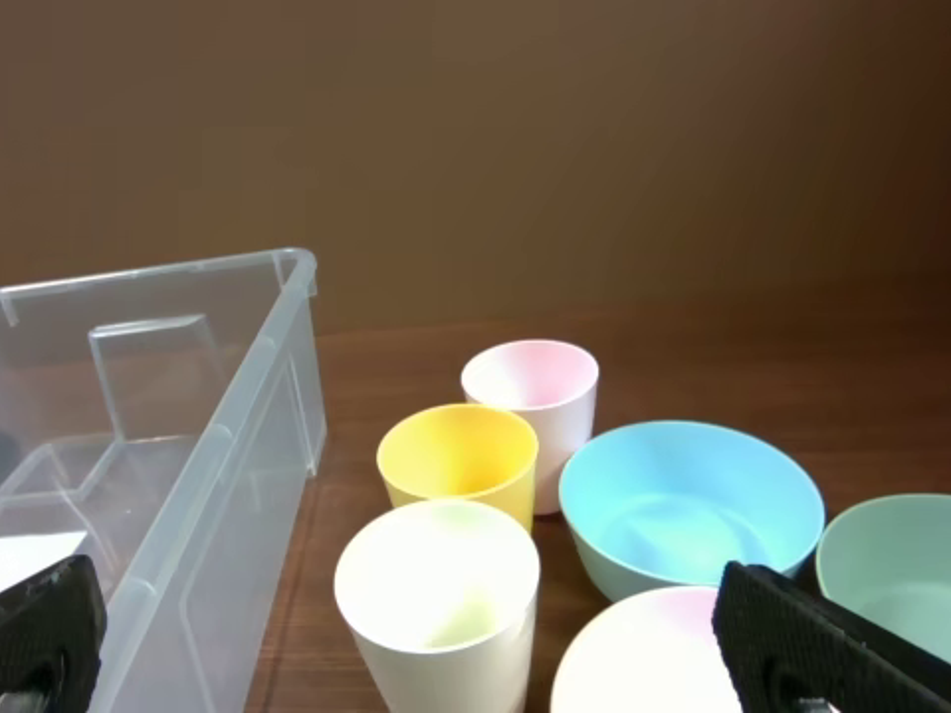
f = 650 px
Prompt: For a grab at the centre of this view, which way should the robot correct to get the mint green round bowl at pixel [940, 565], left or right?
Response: Right

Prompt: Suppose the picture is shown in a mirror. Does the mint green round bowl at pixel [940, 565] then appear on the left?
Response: Yes

